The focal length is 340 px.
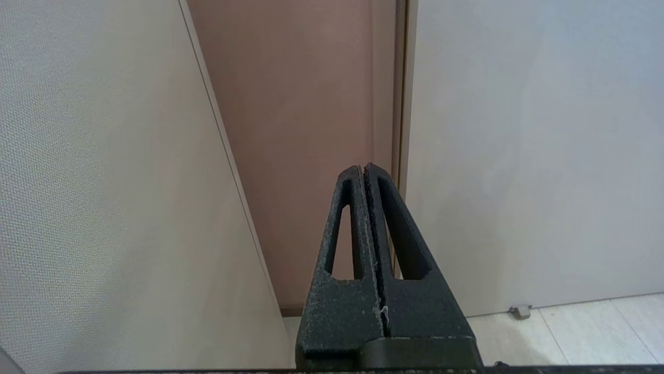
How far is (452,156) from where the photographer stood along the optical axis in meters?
0.585

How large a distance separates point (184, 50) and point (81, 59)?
0.558 ft

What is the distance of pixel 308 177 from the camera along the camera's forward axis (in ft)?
2.200

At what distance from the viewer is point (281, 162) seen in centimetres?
65.4

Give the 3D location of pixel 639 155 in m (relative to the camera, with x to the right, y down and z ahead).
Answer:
(0.540, -0.065, 0.589)

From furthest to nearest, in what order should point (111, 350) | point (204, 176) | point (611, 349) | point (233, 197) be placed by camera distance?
point (611, 349) > point (233, 197) > point (204, 176) > point (111, 350)

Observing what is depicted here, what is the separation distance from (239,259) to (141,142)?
0.904ft

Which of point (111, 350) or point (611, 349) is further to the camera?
point (611, 349)

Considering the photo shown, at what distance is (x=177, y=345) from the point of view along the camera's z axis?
1.051ft

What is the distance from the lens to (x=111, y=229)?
0.804 feet

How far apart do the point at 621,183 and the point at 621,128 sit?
12.8 cm

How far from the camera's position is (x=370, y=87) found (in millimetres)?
562

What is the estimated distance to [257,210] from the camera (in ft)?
2.379

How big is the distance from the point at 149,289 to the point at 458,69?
47.9 centimetres

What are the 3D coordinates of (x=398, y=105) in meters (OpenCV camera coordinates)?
(0.106, -0.140, 0.544)

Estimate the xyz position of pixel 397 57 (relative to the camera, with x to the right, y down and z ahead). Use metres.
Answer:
(0.096, -0.200, 0.500)

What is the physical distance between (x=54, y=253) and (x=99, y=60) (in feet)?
0.469

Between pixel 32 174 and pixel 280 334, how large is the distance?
0.655m

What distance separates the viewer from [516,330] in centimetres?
83.7

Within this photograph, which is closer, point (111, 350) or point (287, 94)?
point (111, 350)

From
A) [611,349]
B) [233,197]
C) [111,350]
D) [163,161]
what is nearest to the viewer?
[111,350]

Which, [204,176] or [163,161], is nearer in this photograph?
[163,161]

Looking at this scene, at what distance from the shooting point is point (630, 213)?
2.205ft
